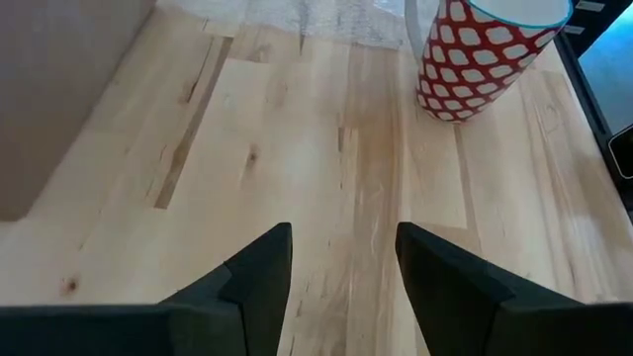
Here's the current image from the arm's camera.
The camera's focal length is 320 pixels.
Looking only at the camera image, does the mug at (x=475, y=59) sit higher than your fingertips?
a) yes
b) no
a) yes
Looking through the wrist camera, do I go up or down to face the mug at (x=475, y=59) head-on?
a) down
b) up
b) up
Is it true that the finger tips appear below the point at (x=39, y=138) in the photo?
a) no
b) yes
b) yes
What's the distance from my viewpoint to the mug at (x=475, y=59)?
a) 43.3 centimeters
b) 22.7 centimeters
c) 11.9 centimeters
b) 22.7 centimeters
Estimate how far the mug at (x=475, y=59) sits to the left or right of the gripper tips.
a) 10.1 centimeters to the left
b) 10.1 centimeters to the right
b) 10.1 centimeters to the right
